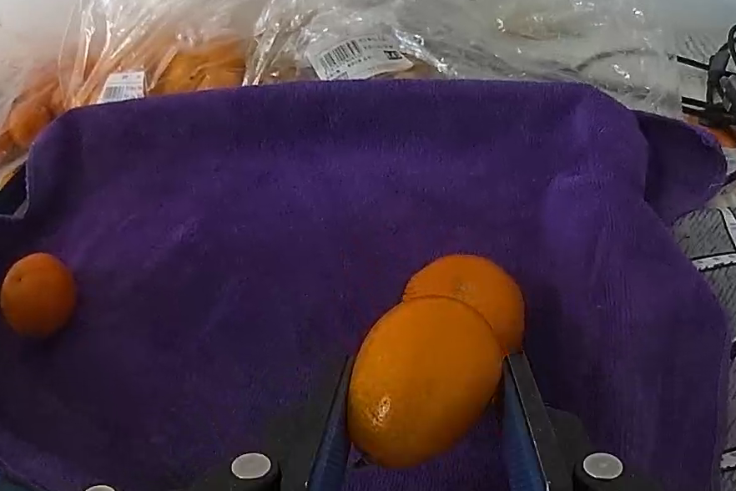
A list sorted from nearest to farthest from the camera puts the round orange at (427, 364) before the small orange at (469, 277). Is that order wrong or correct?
correct

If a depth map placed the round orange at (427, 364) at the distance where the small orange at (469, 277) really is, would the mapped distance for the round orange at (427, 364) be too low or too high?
too high

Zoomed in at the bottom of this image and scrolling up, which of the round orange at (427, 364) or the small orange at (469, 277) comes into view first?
the round orange

